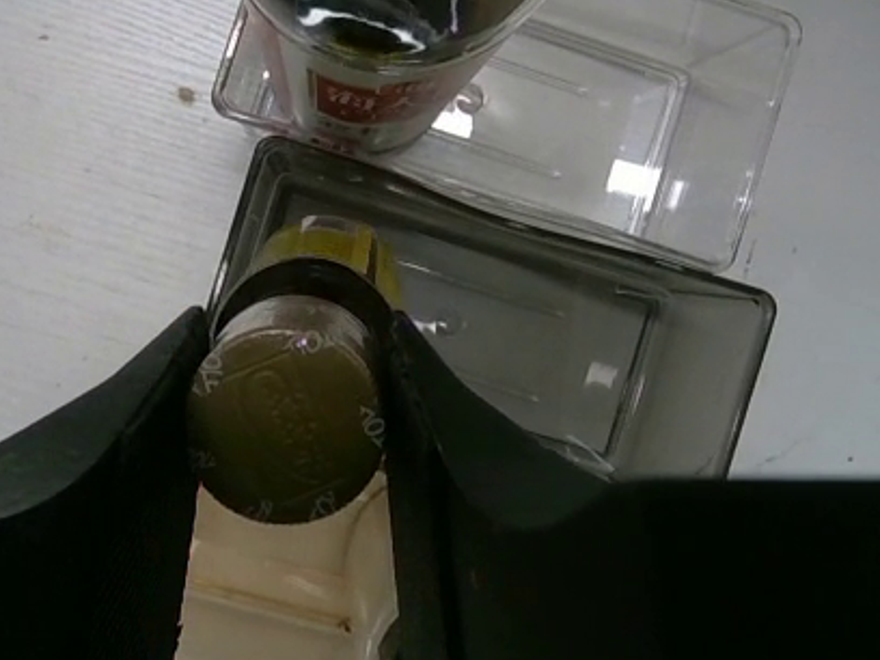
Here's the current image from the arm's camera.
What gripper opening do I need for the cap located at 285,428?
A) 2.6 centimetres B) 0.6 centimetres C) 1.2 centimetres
A)

